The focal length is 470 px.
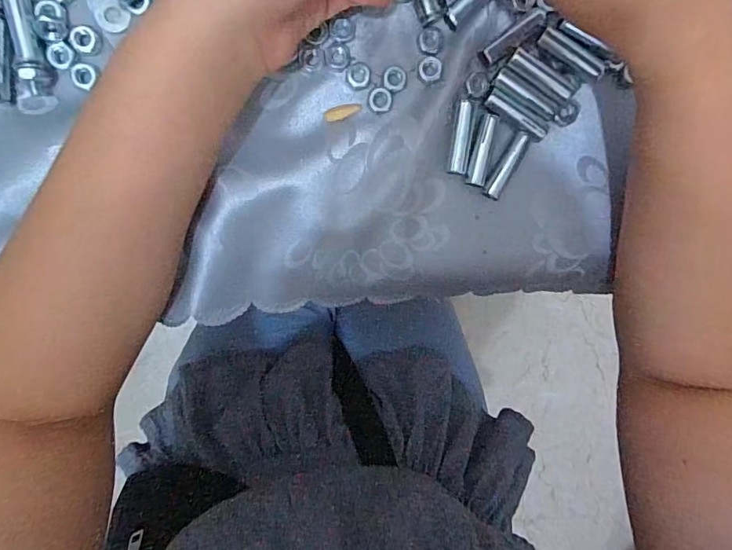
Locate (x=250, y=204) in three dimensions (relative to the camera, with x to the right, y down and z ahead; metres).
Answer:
(-0.061, -0.037, 0.247)

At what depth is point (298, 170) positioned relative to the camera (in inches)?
9.86

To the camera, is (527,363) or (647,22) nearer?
(647,22)

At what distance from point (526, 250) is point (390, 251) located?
0.082 metres

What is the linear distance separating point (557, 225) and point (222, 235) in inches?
7.63

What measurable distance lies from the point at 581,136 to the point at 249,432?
0.352 m

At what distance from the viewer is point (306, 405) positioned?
435 mm

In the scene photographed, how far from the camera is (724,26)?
7.37 inches

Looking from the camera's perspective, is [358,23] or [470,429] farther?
[470,429]

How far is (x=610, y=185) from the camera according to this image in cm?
28.3

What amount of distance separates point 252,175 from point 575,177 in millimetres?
186

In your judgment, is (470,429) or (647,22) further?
(470,429)

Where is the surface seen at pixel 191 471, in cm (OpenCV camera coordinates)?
(-15.4, 17.2, 40.8)

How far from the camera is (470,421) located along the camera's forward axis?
0.455 m

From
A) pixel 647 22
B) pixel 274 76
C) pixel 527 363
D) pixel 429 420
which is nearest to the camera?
pixel 647 22

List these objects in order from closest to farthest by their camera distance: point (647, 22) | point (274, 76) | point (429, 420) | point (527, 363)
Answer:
point (647, 22)
point (274, 76)
point (429, 420)
point (527, 363)

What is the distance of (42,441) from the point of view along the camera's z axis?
0.221m

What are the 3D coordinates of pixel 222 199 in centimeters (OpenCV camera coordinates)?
(-7.5, -4.0, 24.4)

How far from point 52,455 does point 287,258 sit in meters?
0.151

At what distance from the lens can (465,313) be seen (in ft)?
3.443

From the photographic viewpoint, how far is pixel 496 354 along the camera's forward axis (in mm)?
1086

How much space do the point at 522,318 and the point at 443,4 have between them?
92.9cm

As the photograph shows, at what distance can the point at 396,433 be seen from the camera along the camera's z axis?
423 millimetres
